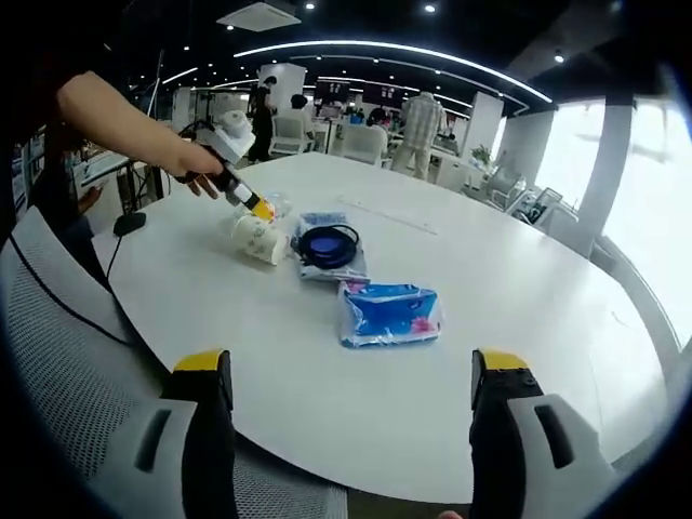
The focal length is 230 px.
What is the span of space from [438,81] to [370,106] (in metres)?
3.103

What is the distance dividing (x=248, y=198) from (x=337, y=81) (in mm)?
3670

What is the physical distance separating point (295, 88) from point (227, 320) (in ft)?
20.976

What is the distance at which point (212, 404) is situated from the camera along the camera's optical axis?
0.187 feet

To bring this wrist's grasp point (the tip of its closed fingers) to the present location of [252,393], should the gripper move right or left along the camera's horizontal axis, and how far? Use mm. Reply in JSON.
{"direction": "left", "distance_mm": 111}

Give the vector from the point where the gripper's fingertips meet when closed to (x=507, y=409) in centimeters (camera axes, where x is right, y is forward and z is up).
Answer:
(4.8, -7.3, -0.3)

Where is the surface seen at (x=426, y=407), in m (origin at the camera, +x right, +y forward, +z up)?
(0.084, 0.199, -0.168)

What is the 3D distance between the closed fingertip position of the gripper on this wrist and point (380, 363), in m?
0.139

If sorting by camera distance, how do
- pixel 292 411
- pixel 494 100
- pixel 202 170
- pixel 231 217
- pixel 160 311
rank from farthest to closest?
pixel 494 100, pixel 231 217, pixel 202 170, pixel 160 311, pixel 292 411

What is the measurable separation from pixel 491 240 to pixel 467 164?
108.18 inches

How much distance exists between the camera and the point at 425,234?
55.4cm

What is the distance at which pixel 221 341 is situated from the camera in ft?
0.738

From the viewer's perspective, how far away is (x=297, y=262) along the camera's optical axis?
1.239ft

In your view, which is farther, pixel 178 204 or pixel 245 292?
pixel 178 204

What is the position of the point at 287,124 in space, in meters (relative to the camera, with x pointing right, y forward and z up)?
(-0.852, 2.634, 1.754)

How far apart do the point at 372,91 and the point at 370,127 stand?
102.2 centimetres

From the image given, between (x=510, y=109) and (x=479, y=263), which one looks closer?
(x=479, y=263)

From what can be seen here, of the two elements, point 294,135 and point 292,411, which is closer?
point 292,411

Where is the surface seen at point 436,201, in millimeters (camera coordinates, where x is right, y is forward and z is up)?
(329, 812, 203)

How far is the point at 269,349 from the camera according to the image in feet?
0.767

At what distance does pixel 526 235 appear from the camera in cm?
76.7

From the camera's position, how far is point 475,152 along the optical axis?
293.0 centimetres

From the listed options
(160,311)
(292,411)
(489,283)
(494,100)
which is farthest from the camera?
(494,100)

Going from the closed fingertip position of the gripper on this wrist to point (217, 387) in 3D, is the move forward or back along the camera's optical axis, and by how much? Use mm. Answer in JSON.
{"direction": "back", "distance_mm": 61}

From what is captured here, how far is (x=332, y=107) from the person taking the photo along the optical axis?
3093 millimetres

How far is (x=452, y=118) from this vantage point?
15.368 feet

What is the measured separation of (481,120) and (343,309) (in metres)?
5.983
